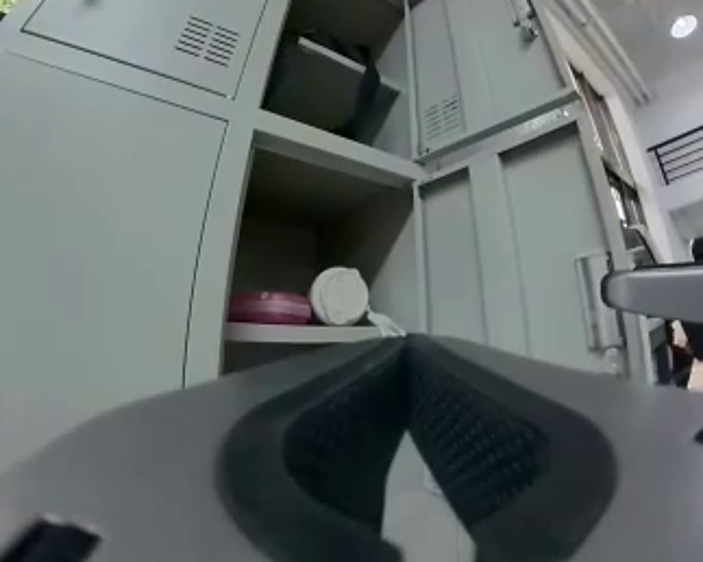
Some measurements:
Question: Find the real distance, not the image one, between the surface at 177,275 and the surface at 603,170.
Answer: It's about 43.2 cm.

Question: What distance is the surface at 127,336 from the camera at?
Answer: Estimated at 27.1 cm.

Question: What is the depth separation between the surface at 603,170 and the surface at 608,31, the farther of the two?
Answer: 276.0 cm.

